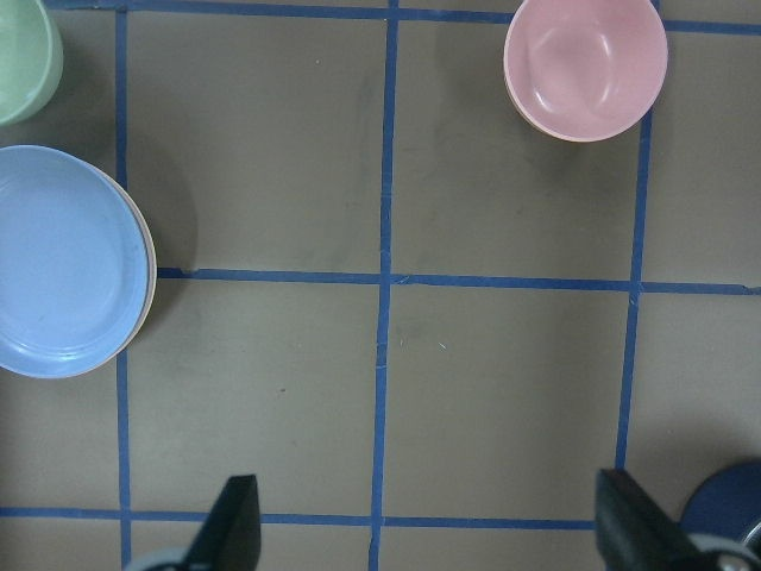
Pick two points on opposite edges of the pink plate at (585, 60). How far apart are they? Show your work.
True size ≈ 13.4 cm
Edges: (504, 70), (665, 70)
Size in pixels = 665 − 504 = 161 px
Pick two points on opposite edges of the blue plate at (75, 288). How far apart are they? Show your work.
True size ≈ 19.1 cm
Edges: (75, 158), (75, 374)
Size in pixels = 374 − 158 = 216 px
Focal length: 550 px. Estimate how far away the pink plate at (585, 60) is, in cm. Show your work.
Distance = focal length × true size / size in pixels = 550 × 13.4 / 161 = 45.8 cm
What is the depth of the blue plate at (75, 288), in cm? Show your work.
Distance = focal length × true size / size in pixels = 550 × 19.1 / 216 = 48.6 cm
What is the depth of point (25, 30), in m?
0.495
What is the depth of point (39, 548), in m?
0.547
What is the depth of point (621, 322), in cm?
53.4
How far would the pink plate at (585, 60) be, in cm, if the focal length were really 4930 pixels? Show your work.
Distance = focal length × true size / size in pixels = 4930 × 13.4 / 161 = 410.3 cm
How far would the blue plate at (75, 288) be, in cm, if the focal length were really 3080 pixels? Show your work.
Distance = focal length × true size / size in pixels = 3080 × 19.1 / 216 = 272.4 cm
